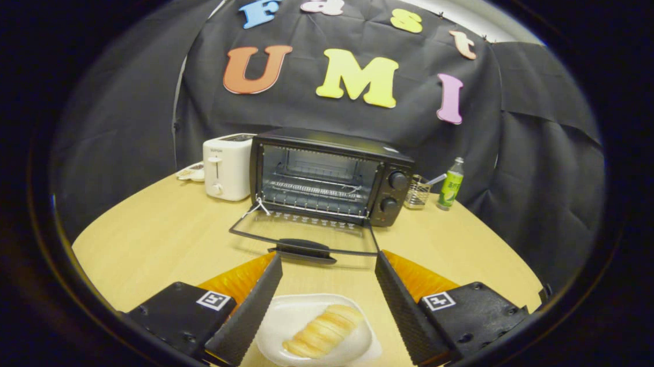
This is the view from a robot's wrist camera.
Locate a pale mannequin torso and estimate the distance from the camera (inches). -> Not in frame.
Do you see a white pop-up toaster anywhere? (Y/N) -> Y.
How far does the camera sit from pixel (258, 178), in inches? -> 14.9
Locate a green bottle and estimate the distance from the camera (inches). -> (451, 184), 21.2 in
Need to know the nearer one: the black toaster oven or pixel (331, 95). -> black toaster oven
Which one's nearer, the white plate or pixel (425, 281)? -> pixel (425, 281)
